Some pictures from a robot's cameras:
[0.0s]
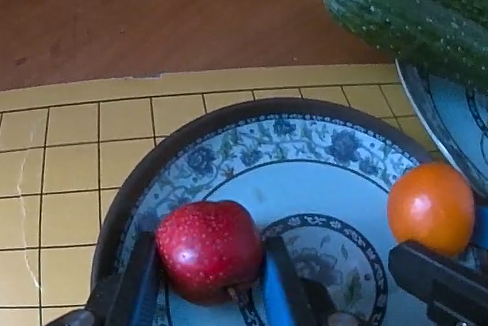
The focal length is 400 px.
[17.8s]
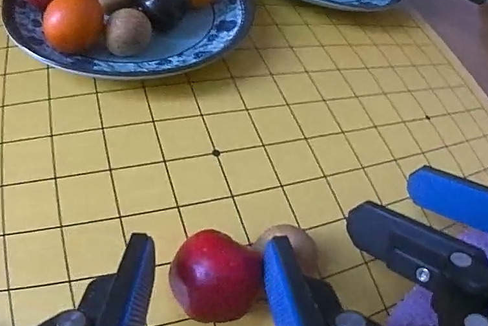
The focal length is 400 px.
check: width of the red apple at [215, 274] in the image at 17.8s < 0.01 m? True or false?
false

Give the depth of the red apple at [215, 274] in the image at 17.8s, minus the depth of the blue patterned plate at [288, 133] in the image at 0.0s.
-0.047 m

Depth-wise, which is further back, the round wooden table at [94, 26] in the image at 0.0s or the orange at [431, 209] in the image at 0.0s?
the round wooden table

